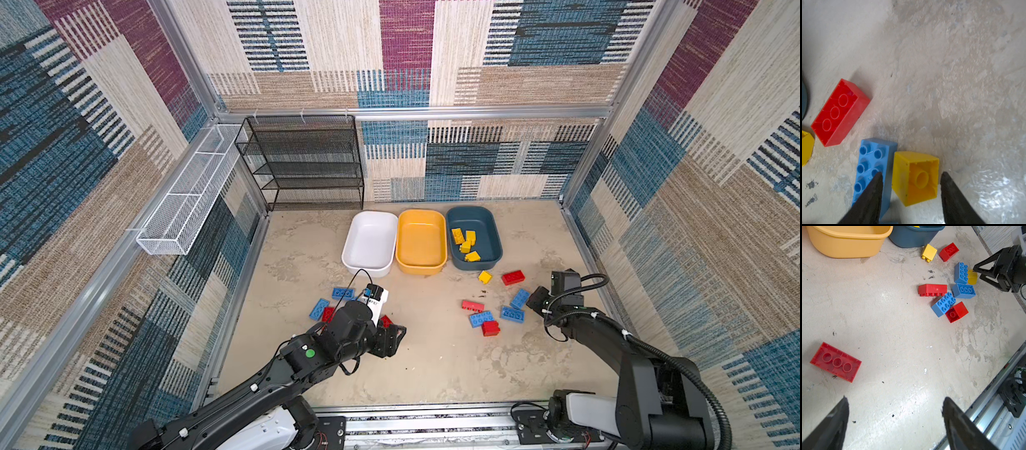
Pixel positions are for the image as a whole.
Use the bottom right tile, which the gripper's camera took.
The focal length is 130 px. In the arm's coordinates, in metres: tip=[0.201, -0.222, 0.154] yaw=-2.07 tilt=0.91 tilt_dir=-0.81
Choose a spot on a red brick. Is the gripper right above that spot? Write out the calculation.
Red brick: at (835, 362)
Spot straight below the gripper: (862, 393)
Gap right in the image ≈ -0.046 m
Gap up in the image ≈ 0.042 m
Image right, in the arm's axes = (cos(yaw), sin(yaw)) = (cos(-2.07), sin(-2.07)) = (-0.479, -0.878)
Image up, in the arm's axes = (-sin(yaw), cos(yaw)) = (0.878, -0.479)
Move = gap right × image right + gap up × image up = -0.046 × (-0.479, -0.878) + 0.042 × (0.878, -0.479) = (0.059, 0.020) m
Goal = tip + move = (0.201, -0.222) + (0.059, 0.020) = (0.260, -0.202) m
Length of the move = √(0.059² + 0.020²) = 0.062 m
Lined up (within 0.02 m)? 0.062 ≥ 0.02, so no
